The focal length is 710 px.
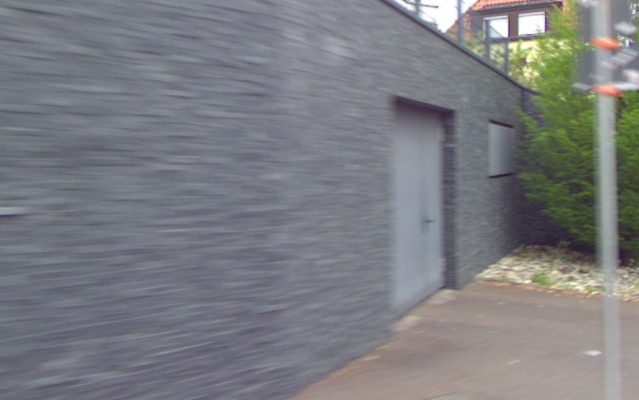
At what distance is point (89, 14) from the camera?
3.66m

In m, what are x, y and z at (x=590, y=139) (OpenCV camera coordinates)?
(4.88, -1.06, 13.31)

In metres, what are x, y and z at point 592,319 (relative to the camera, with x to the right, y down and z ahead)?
(3.04, 1.29, 8.21)

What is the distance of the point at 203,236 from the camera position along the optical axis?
4.21 meters

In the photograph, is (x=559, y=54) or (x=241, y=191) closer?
(x=241, y=191)

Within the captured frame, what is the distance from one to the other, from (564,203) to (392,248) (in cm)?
610

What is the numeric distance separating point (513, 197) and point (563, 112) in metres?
1.78

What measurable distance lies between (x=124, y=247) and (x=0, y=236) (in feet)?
2.23

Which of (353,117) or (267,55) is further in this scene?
(353,117)

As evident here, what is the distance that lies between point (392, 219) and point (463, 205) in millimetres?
3140

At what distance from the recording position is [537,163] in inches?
549

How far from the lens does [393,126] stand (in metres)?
7.53

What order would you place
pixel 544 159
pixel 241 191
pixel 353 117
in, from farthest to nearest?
pixel 544 159, pixel 353 117, pixel 241 191

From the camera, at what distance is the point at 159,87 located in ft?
12.9

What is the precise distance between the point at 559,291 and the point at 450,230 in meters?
1.70

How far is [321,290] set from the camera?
5.21 m

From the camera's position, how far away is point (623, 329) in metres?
7.77

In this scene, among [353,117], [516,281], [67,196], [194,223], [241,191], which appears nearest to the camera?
[67,196]

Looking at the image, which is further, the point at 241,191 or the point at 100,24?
the point at 241,191

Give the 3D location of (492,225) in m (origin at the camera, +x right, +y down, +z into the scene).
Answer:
(2.81, 0.41, 11.85)

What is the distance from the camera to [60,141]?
11.7ft

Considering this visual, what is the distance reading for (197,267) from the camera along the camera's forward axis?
415 cm

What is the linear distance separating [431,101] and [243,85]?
4.39 meters
